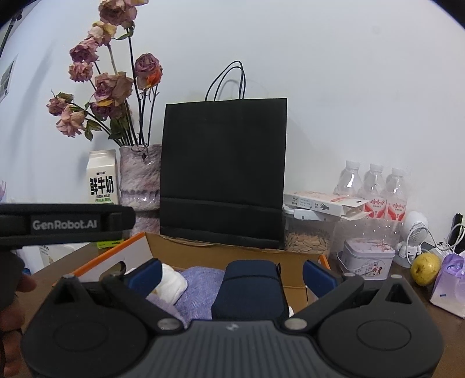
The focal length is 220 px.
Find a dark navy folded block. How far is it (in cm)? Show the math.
Position in the image: (249, 287)
Edge pixels: (218, 290), (283, 289)
Apparent span = sqrt((283 - 218)**2 + (290 - 289)**2) = 65 px
Real span ~ 6.7 cm
Distance = focal length * real span / apparent span = 220 * 6.7 / 65 = 22.7 cm
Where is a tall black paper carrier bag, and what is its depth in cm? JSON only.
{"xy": [223, 171], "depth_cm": 40.4}
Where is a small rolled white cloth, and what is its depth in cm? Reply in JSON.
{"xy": [171, 283], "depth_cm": 26.3}
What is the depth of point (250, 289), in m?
0.208
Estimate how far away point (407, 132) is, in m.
0.385
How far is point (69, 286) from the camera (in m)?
0.065
